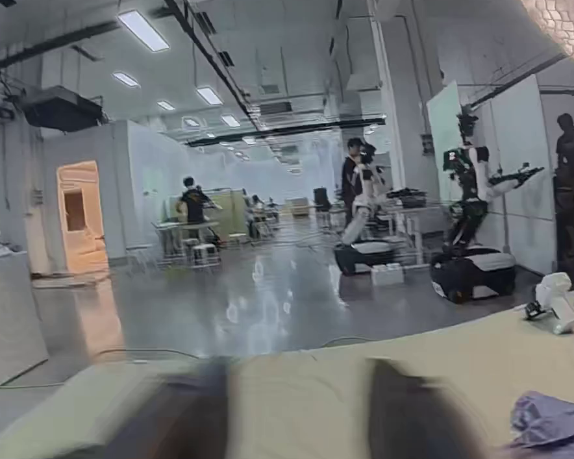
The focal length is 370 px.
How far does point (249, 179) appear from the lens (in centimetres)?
771.5

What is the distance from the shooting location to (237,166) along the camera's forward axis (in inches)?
304.27

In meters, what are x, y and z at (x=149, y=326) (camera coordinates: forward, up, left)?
(3.192, -0.899, 1.274)

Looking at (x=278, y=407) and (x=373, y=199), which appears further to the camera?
(x=373, y=199)

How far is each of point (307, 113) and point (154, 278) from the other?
4.892 meters

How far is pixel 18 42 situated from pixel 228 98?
489.1 centimetres

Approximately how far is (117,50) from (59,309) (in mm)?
5405

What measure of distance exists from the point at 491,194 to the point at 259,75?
693.1 centimetres

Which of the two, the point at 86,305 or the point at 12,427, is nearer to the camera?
the point at 12,427

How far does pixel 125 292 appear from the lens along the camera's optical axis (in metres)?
4.761

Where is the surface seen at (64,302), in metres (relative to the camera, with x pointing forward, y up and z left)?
(4.363, -1.008, 3.004)

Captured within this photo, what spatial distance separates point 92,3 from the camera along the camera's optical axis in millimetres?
5243

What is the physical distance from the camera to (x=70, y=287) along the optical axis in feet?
17.559

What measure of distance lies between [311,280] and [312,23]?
592.1cm

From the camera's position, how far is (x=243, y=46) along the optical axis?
307.48 inches

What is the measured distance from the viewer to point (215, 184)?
7.749 meters

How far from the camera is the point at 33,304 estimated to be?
7.420ft

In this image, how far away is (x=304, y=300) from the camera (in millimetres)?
3559

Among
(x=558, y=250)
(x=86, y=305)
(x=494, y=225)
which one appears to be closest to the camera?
(x=558, y=250)

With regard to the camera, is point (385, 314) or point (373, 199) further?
point (373, 199)

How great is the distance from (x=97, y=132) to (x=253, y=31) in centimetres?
398.4

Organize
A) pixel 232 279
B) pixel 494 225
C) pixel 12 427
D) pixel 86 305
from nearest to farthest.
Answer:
pixel 12 427 → pixel 494 225 → pixel 86 305 → pixel 232 279

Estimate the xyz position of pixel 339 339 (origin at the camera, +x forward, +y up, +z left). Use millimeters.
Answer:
(2433, -753, -356)
